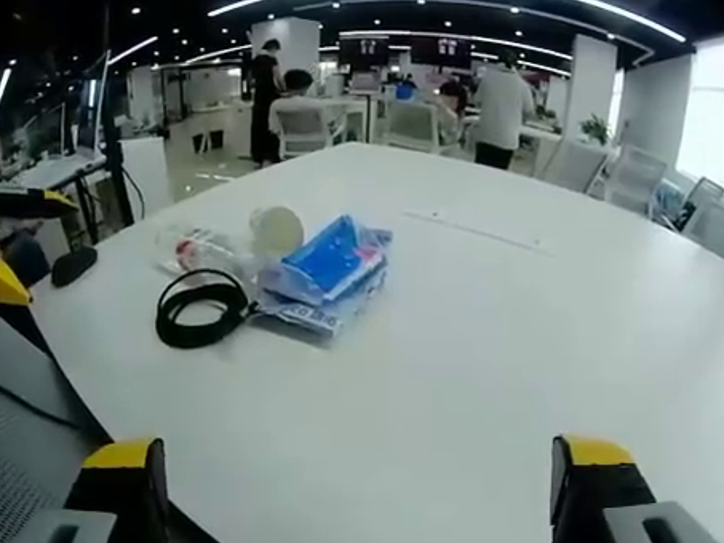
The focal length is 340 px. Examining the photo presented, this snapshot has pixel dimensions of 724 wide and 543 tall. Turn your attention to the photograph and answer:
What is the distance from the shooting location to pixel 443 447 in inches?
8.95

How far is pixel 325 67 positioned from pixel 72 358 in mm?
5883

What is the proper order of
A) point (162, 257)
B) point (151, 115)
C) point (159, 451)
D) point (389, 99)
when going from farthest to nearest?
1. point (151, 115)
2. point (389, 99)
3. point (162, 257)
4. point (159, 451)

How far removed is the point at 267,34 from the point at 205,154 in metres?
2.448

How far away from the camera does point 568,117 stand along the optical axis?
13.601 feet

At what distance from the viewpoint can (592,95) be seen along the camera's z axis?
3.783 metres

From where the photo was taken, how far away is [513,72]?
208.9 centimetres

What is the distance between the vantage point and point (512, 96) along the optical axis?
2.167 meters

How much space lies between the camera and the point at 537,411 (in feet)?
0.833

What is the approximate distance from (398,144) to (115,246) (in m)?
2.399

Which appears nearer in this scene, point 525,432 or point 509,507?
point 509,507

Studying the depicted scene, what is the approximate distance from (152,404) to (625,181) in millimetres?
2629

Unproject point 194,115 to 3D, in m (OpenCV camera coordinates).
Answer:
(-2.787, -2.684, 4.768)

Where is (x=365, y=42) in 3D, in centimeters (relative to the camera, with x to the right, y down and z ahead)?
(4.5, -249.0, 304.8)

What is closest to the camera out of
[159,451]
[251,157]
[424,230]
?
[159,451]

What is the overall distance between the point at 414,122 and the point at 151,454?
264.4cm

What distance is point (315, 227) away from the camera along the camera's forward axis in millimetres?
555

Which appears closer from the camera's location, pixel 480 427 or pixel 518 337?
pixel 480 427

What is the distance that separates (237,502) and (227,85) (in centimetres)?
609.5

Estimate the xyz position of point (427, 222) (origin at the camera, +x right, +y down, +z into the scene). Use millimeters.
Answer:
(116, -87, 591)

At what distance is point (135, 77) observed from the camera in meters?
4.183

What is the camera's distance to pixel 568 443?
84 millimetres

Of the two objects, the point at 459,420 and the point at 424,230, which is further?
the point at 424,230
